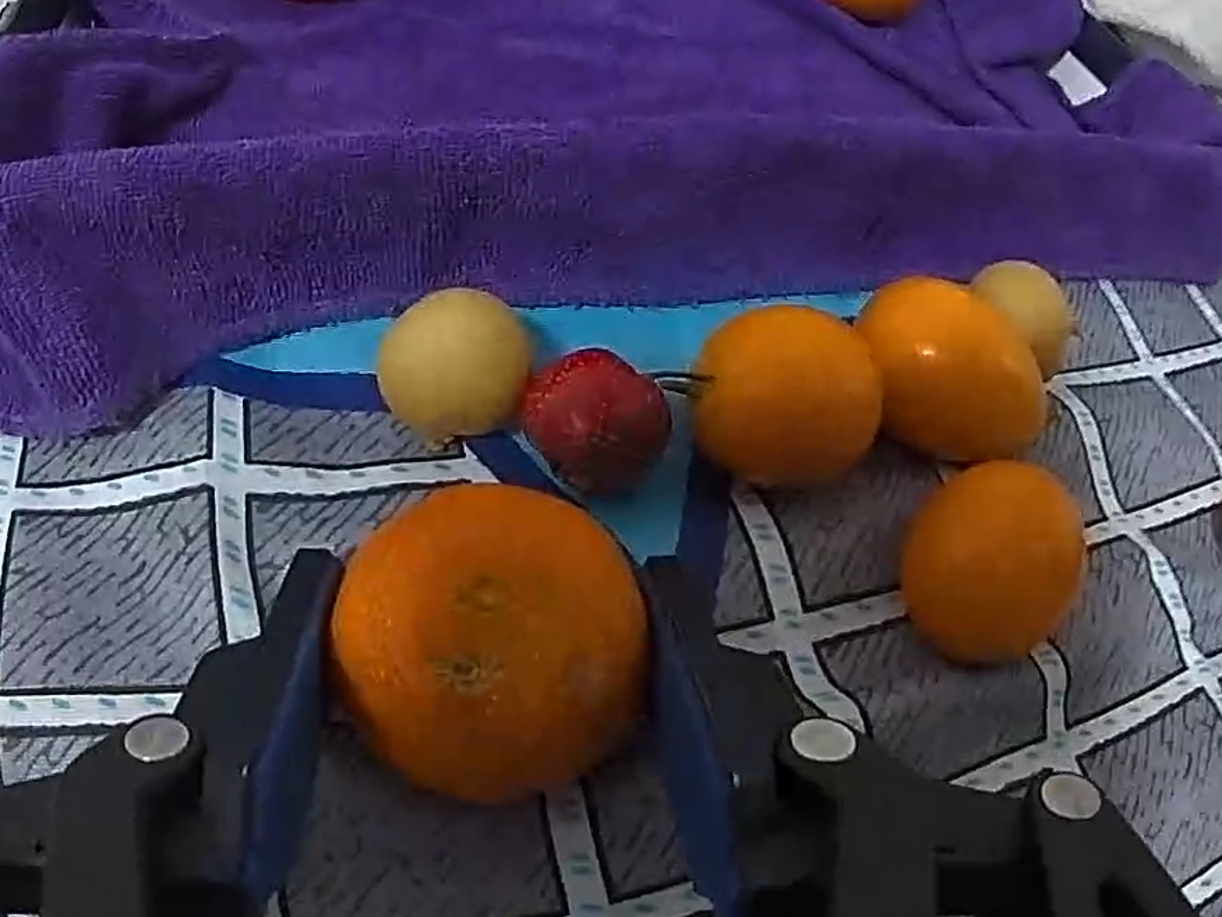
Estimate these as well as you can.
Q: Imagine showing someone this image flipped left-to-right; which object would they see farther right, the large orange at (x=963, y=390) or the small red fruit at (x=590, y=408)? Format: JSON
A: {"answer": "the small red fruit"}
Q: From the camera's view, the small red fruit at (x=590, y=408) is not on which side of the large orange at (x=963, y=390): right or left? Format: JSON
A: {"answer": "right"}
